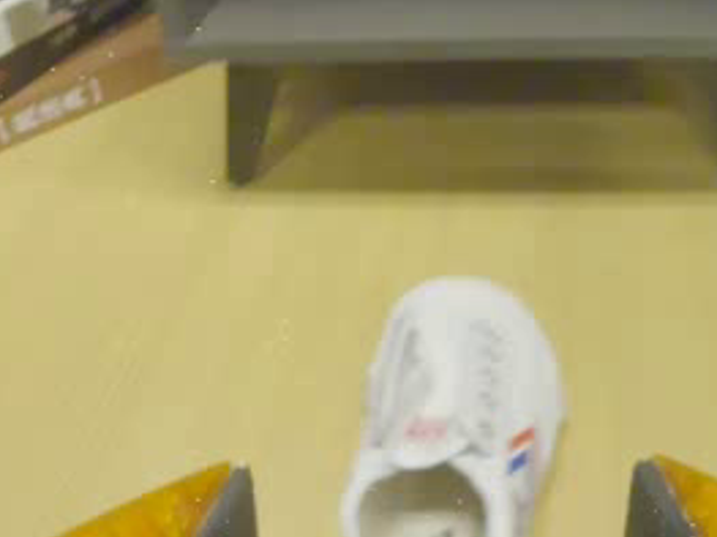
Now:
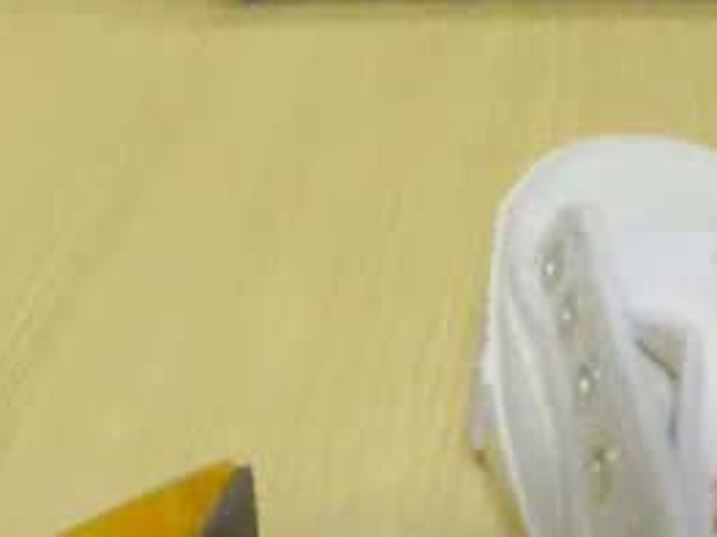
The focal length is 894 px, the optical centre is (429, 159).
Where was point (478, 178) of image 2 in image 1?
[373, 304]
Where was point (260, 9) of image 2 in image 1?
[244, 194]
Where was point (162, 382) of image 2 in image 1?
[211, 406]
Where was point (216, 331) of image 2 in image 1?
[237, 381]
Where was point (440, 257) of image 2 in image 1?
[351, 345]
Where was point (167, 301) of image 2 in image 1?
[210, 366]
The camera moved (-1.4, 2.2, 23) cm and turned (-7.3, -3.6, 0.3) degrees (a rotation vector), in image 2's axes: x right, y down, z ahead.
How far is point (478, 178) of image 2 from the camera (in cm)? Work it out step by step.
Match in image 1: (373, 304)
Lens distortion: too large to triangulate
Depth by eye ≈ 26.1 cm
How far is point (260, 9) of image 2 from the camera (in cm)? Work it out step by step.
Match in image 1: (244, 194)
Lens distortion: too large to triangulate
Depth by eye ≈ 36.0 cm
